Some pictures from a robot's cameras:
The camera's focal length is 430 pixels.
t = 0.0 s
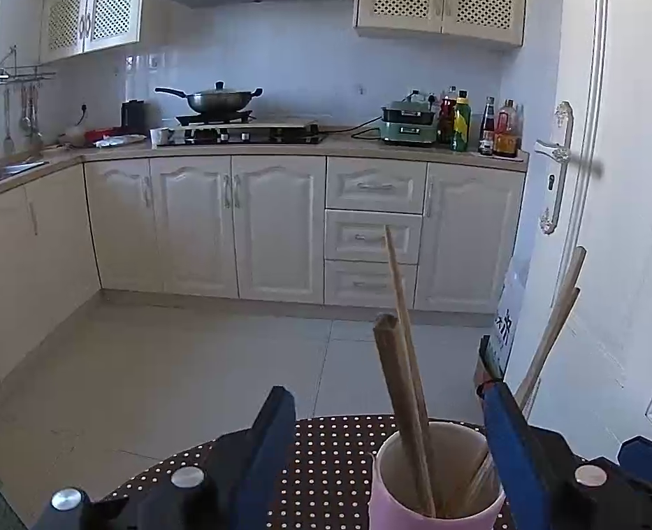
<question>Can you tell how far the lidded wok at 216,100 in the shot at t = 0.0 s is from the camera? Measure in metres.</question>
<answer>approx. 1.87 meters</answer>
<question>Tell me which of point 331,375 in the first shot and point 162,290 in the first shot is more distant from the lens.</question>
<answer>point 162,290 in the first shot</answer>
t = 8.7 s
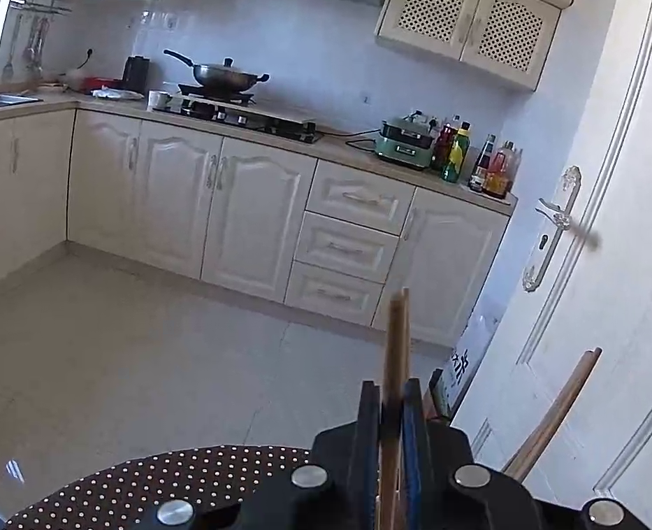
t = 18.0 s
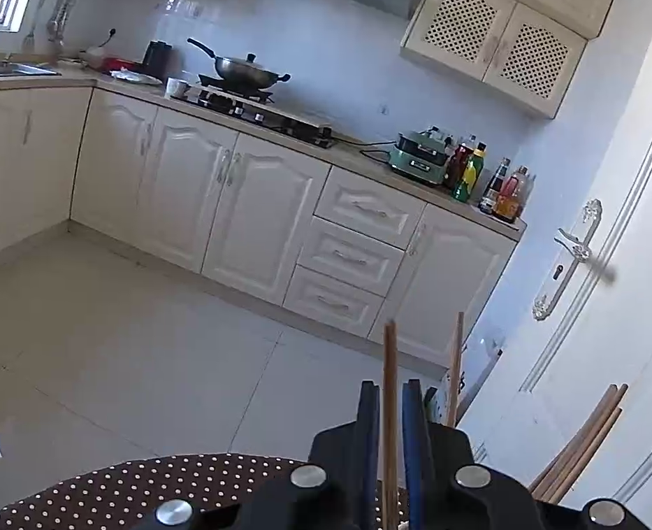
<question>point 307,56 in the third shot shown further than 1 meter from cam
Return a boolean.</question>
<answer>true</answer>
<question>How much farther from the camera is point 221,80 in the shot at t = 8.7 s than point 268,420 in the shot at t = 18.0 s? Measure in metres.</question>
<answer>0.47 meters</answer>
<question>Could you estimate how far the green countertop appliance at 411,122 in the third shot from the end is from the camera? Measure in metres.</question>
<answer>approx. 1.72 meters</answer>
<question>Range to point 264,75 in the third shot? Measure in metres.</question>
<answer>approx. 1.83 meters</answer>
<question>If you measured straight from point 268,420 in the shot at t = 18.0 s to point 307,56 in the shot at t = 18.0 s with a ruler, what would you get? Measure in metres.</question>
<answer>approx. 1.67 meters</answer>
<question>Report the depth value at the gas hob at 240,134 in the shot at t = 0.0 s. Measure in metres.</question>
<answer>approx. 1.86 meters</answer>
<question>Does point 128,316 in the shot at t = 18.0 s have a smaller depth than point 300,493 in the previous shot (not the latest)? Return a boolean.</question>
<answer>false</answer>
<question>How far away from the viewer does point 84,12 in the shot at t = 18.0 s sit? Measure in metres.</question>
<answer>approx. 1.87 meters</answer>
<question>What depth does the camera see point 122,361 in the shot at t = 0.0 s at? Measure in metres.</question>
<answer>approx. 1.60 meters</answer>
